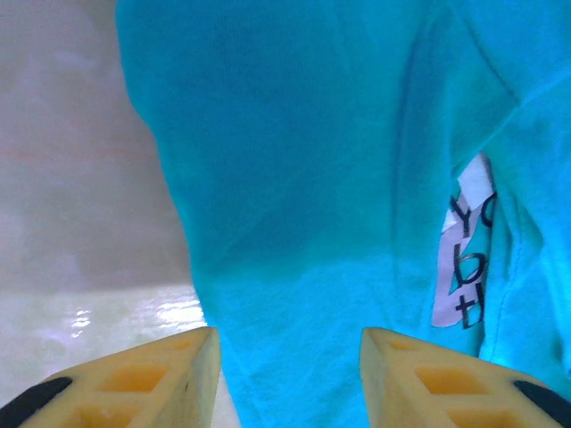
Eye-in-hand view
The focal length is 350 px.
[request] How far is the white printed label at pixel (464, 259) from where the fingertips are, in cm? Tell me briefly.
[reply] 7.3 centimetres, roughly.
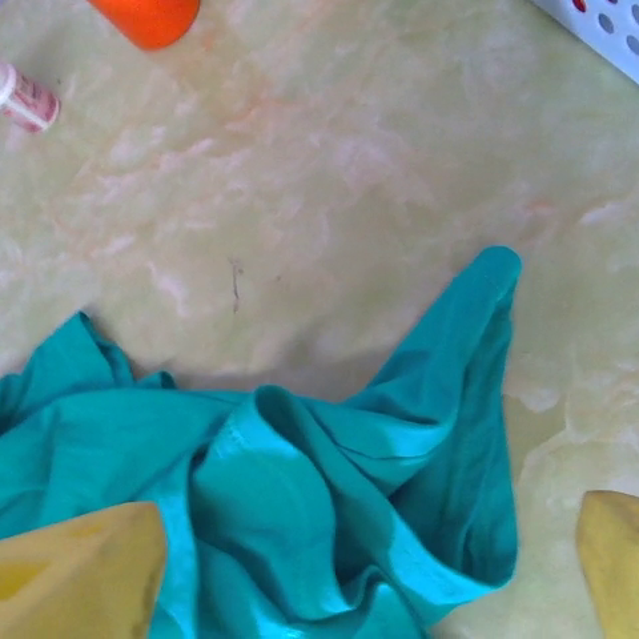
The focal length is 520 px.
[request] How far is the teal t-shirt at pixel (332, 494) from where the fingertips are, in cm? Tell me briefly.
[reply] 9.7 centimetres, roughly.
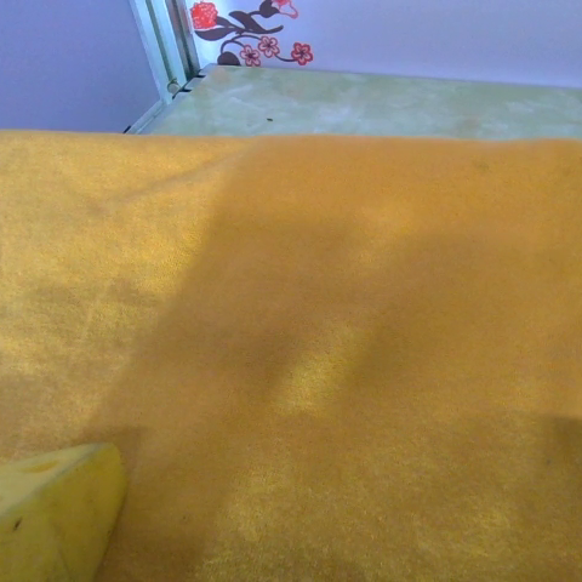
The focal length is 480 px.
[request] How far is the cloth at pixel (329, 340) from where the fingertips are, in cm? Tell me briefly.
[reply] 2.6 centimetres, roughly.
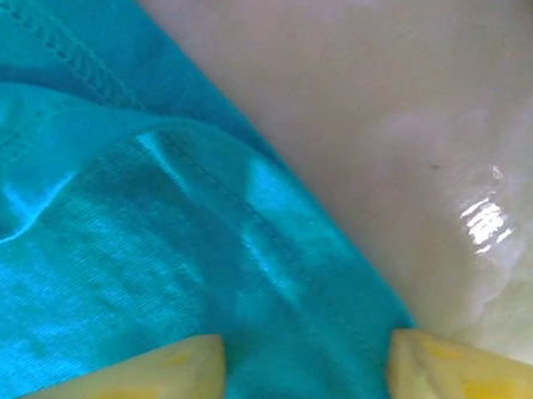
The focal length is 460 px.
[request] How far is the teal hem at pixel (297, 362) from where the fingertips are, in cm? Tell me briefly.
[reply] 0.3 centimetres, roughly.
